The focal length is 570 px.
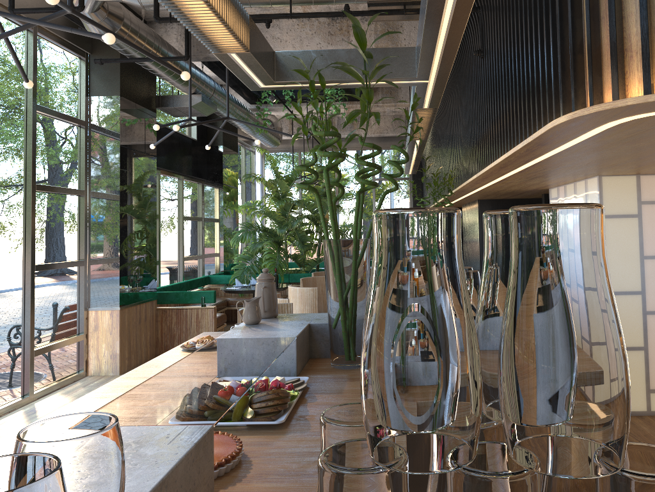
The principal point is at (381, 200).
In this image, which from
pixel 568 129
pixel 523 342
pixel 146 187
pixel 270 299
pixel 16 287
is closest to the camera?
pixel 523 342

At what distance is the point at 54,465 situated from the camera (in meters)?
0.50

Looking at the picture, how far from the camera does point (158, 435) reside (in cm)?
114

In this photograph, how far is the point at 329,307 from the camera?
2.30 m

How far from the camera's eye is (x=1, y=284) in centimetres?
529

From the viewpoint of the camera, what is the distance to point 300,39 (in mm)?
7476

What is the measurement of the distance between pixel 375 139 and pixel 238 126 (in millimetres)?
5329

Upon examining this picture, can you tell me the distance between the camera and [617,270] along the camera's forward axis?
4.83 meters

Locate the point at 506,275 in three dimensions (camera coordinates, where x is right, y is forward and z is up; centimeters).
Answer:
(12, 56, -7)

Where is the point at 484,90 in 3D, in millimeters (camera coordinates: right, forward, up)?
(805, 4452, 860)

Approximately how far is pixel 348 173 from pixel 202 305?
775cm

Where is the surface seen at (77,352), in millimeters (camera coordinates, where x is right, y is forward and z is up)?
(-3486, 6504, -1740)

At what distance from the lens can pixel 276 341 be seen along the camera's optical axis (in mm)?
2101

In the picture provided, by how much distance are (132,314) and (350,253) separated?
18.5ft

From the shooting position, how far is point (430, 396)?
1.44 feet

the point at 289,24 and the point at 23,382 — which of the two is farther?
the point at 289,24

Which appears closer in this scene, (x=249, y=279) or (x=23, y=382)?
(x=23, y=382)

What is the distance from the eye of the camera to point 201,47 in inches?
296

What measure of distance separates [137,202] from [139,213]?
0.15 metres

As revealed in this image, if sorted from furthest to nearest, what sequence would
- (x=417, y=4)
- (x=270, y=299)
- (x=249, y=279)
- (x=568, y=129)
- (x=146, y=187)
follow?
(x=249, y=279) → (x=146, y=187) → (x=417, y=4) → (x=270, y=299) → (x=568, y=129)

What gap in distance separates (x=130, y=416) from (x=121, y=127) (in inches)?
245

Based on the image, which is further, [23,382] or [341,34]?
[341,34]

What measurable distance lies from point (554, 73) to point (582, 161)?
56.0 inches
